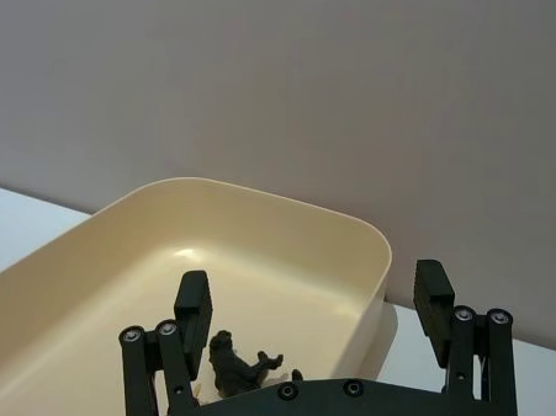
If you stretched a string from the point at 317,385 straight to the point at 345,85, how long would it be? (Unit: metres) Format: JSON
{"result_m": 0.254}
For this image, determine the depth of the point at 377,33. (Unit: metres) Format: JSON
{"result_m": 0.304}
The point at 340,96 closer than 0.2 m to the lens? Format: JSON
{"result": false}
Please tell me the depth of the point at 345,85 as seen from the camera. (Unit: metres) Format: JSON
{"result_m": 0.335}
distance from camera to the point at 317,385? (Unit: metres) Format: JSON
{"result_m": 0.119}
Measure the straight-line distance from the point at 340,96 to the point at 84,5. (Unit: metres) Format: JSON
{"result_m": 0.240}
What's the camera's distance to the point at 294,344? (Unit: metres) Format: JSON
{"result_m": 0.391}
